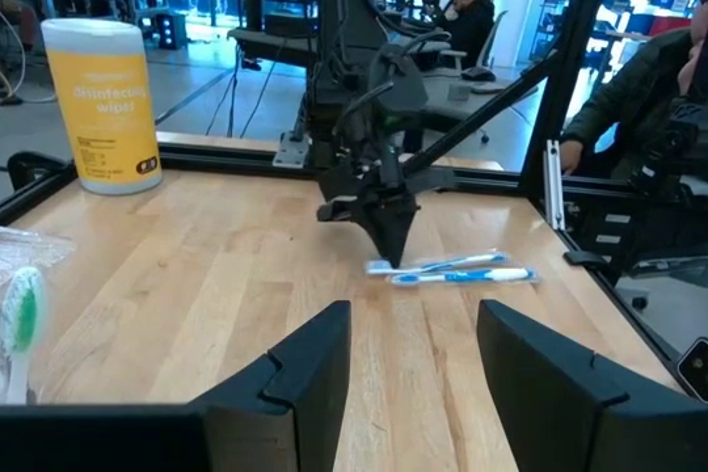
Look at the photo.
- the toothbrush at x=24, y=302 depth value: 142 millimetres
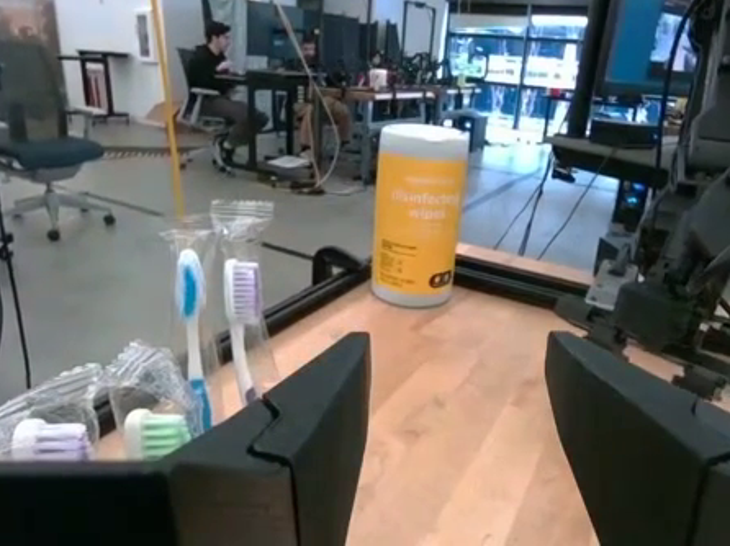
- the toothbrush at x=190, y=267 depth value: 241 millimetres
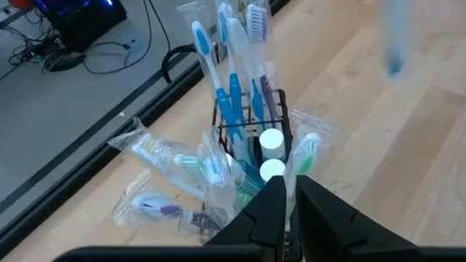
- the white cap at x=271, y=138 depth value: 259 millimetres
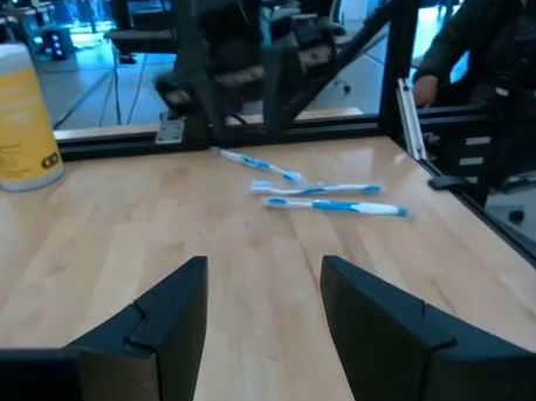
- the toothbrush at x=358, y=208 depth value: 499 millimetres
